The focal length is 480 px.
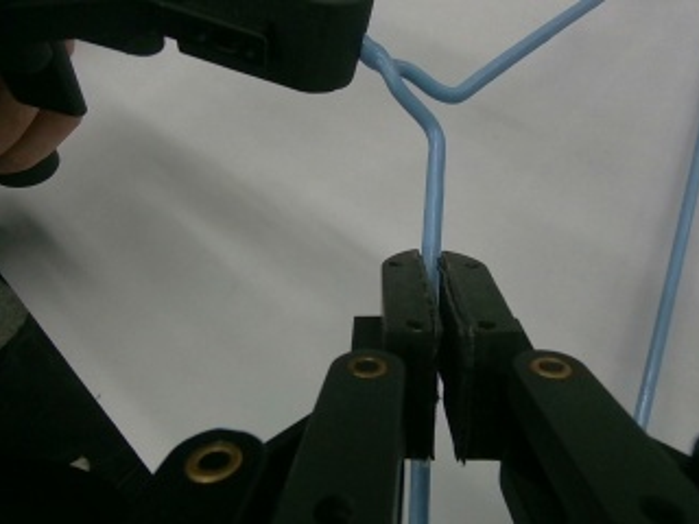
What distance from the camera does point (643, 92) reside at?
7.42 inches

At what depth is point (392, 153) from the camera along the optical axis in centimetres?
21.3

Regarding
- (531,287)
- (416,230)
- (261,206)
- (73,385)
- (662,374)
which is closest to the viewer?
(662,374)

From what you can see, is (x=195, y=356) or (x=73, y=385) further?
(x=73, y=385)

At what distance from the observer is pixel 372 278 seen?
19.2cm

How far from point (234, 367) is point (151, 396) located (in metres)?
0.04

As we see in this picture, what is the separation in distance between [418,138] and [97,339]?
169 millimetres

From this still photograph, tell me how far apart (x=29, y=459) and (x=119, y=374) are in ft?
0.54

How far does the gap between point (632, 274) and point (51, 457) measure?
1.146ft

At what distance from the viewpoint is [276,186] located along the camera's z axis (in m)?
0.23

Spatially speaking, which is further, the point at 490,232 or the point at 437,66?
the point at 437,66

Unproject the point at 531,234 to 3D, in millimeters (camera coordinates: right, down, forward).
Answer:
(71, -11, 179)

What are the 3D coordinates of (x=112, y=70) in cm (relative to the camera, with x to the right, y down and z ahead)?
(-14.2, -11.5, 29.6)

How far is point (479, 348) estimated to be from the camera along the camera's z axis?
0.228 feet

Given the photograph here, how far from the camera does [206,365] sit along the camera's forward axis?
198mm

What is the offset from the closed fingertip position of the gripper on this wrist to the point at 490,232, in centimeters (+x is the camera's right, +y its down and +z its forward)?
(3.8, -1.8, 7.3)

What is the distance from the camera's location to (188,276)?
0.717 feet

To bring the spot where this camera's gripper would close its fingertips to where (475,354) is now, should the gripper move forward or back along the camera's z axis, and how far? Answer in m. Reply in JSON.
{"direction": "back", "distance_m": 0.041}

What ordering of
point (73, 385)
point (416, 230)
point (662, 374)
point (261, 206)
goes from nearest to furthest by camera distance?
point (662, 374) → point (416, 230) → point (261, 206) → point (73, 385)

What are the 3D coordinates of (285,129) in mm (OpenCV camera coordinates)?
(-31, -65, 237)

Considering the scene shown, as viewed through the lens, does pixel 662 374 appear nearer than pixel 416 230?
Yes

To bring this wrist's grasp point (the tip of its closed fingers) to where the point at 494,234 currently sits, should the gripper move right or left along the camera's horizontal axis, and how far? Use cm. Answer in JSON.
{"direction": "right", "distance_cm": 3.9}

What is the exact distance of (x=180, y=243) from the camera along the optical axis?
22.7 cm

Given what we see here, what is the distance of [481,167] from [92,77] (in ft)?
0.80

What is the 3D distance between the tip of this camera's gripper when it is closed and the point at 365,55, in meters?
0.06

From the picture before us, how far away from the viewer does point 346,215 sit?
0.21 meters

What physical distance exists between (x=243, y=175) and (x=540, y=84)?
144 millimetres
